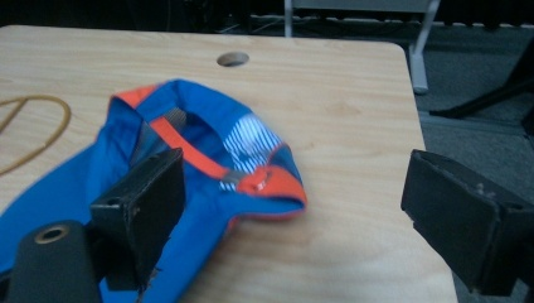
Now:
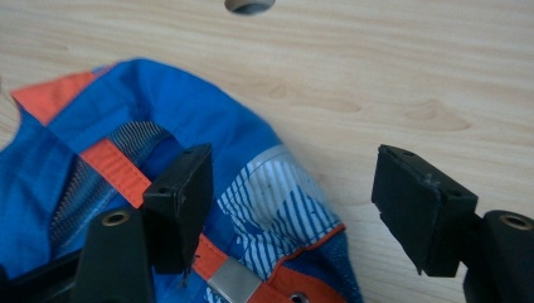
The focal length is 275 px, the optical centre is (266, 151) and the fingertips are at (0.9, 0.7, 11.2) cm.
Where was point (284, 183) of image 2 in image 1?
[257, 126]
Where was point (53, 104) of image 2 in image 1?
[138, 98]
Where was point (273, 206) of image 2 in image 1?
[253, 137]
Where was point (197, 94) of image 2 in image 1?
[209, 94]
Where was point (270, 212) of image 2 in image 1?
[252, 140]
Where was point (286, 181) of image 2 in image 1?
[258, 125]
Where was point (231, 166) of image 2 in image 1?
[229, 123]
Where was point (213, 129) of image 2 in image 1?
[218, 110]
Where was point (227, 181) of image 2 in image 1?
[228, 131]
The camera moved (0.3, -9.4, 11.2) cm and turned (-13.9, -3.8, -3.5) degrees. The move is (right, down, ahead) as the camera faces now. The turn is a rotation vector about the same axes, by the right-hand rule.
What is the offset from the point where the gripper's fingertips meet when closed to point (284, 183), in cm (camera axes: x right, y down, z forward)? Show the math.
Same point in image 1: (257, 126)
Lens distortion: small
Without the rotation = (257, 126) rotated by (13.9, 3.8, 3.5) degrees = (279, 56)
Parallax in y = 56 - 183 = -127 px
Pixels from centre = 56 - 151 = -95 px
Depth = (focal length * move down - pixels from centre * move ahead) / parallax = (275 * (-9.4) - (-95) * 11.2) / (-127) = (-2585 - (-1064)) / (-127) = -1521 / (-127) = 12.0 cm
Right of the camera = (x - centre x) * depth / focal length = (284 - 266) * 12.0 / 275 = 0.8 cm
Down from the camera = (y - centre y) * depth / focal length = (183 - 151) * 12.0 / 275 = 1.4 cm
Offset = (right, down, depth) - fingertips = (0.8, 1.4, 12.0) - (0.9, 0.7, 11.2) = (-0.1, 0.7, 0.8) cm
Between the fingers? yes
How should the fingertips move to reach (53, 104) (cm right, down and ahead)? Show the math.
Same point in image 1: (138, 98)
Lens distortion: small
Without the rotation = (138, 98) rotated by (13.9, 3.8, 3.5) degrees = (156, 19)
Parallax in x = 156 - 53 = 103 px
Pixels from centre = 156 - 266 = -110 px
Depth = (focal length * move right - pixels from centre * move ahead) / parallax = (275 * 0.3 - (-110) * 11.2) / 103 = (82.5 - (-1232)) / 103 = 1314.5 / 103 = 12.8 cm
Right of the camera ≈ -10.1 cm
Down from the camera ≈ -2.2 cm
Offset = (right, down, depth) - fingertips = (-10.1, -2.2, 12.8) - (0.9, 0.7, 11.2) = (-11.0, -2.9, 1.6) cm
Between the fingers? no
